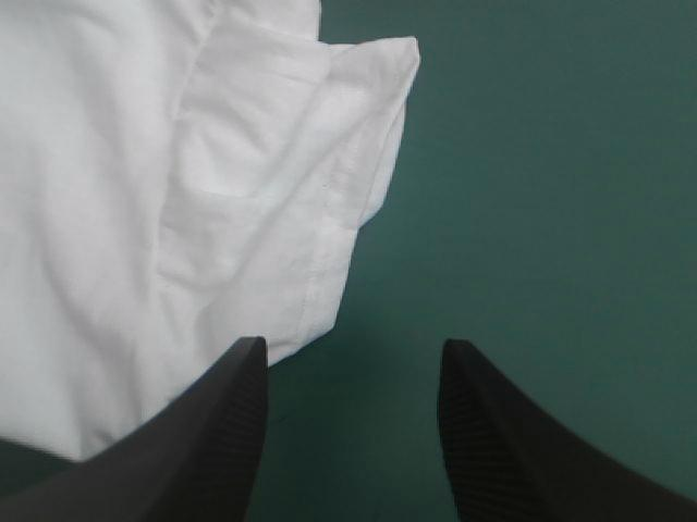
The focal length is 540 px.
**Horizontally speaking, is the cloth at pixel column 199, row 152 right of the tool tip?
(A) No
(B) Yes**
(A)

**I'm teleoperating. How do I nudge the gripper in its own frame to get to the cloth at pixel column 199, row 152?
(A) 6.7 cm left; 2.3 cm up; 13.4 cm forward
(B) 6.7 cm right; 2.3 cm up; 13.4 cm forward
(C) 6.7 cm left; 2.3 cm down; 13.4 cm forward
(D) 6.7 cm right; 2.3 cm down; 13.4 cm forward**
(A)

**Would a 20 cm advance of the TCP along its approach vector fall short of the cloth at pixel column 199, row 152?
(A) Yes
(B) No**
(B)

